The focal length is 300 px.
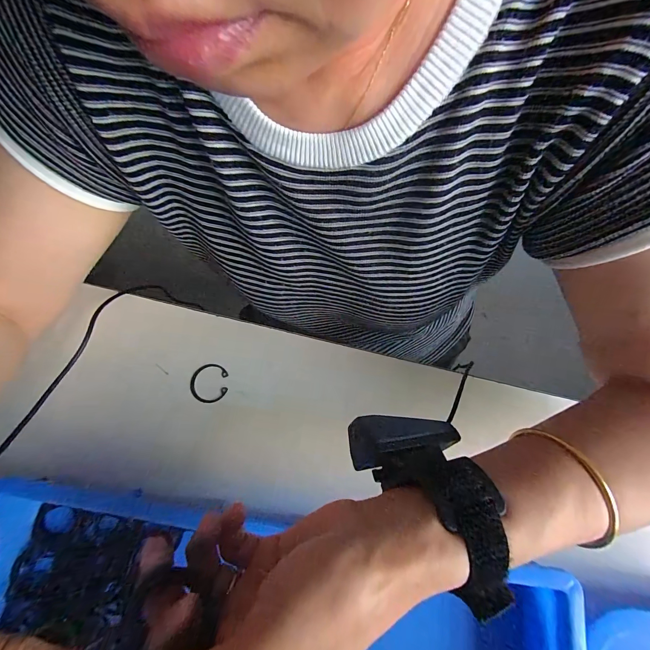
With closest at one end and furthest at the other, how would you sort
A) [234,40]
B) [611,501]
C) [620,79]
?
1. [234,40]
2. [620,79]
3. [611,501]

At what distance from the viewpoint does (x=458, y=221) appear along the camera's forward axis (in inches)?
7.26

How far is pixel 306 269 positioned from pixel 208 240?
85 mm

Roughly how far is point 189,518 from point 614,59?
0.369 meters

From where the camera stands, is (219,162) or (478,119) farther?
(219,162)

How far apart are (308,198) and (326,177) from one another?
0.016 metres

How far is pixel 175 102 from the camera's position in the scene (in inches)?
6.35

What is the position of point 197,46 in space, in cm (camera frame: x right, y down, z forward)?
(-2.8, -6.2, 6.7)

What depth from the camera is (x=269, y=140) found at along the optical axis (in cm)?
15.7

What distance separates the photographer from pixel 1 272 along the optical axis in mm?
227

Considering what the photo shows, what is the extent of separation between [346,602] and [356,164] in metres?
0.192

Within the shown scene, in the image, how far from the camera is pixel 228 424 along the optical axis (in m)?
0.282

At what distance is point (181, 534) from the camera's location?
245 mm

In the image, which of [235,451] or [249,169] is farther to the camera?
[235,451]

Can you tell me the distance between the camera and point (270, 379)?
30.7cm

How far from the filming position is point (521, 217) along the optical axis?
0.183 m

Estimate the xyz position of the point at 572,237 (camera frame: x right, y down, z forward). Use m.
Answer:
(0.138, -0.049, 0.169)

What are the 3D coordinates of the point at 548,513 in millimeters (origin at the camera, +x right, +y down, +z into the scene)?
(103, 87, 140)

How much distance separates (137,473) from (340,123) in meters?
0.299

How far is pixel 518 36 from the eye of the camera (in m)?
0.122

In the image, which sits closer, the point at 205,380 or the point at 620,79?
the point at 620,79

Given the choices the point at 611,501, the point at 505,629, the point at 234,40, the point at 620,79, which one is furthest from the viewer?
the point at 505,629

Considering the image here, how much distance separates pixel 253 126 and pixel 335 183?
0.050 metres
